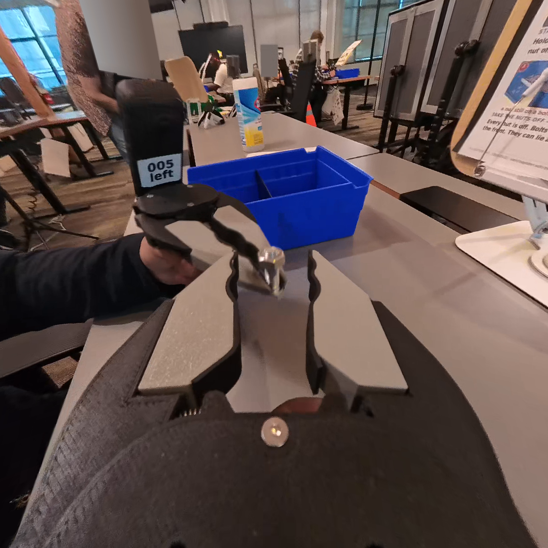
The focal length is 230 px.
### So how far is point (34, 213) from point (87, 389)? Measure in inches.
Best guess: 149.4 in.

### Next, the distance between point (247, 242) and point (398, 202). Measure in inches.
Best guess: 17.1 in.

### Point (105, 119) to point (413, 278), how far? Measure in inches.
The distance is about 90.4 in.

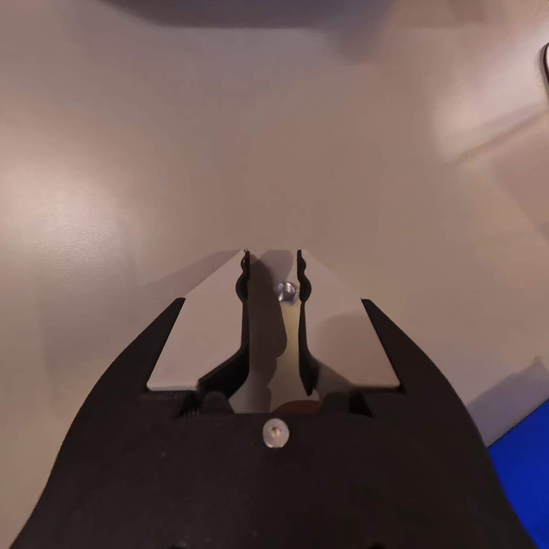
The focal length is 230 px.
### So how far is point (10, 467) from point (32, 216)? Measure in inches.
Best guess: 5.4 in.

### Next, the distance between point (94, 135) and point (47, 63). Measure in inches.
Best guess: 1.9 in.

### Point (31, 336) to point (102, 52), how far? Measure in inches.
The distance is about 7.0 in.

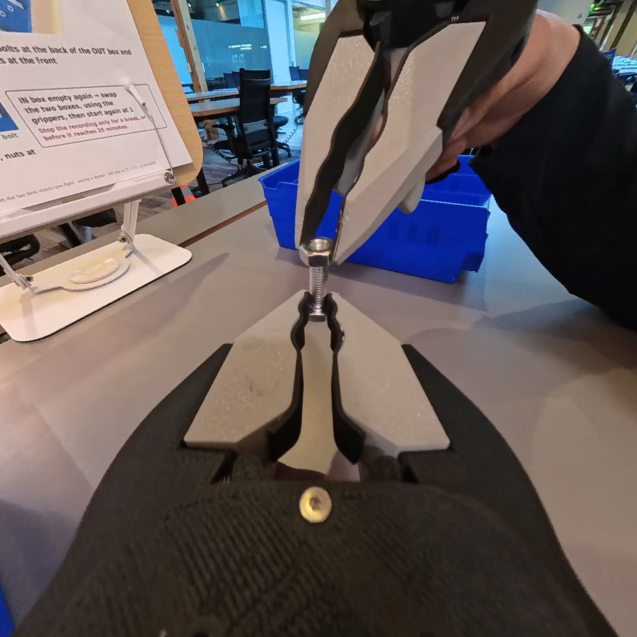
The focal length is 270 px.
### So how far is point (180, 151) from point (359, 622)? Measure in inches.
Best guess: 16.7 in.

### Next, the distance between point (358, 18) and point (375, 84). Measure in inches.
Best guess: 1.3 in.

### Point (28, 402) to point (569, 372), how far? Measure in inches.
The distance is about 19.0 in.

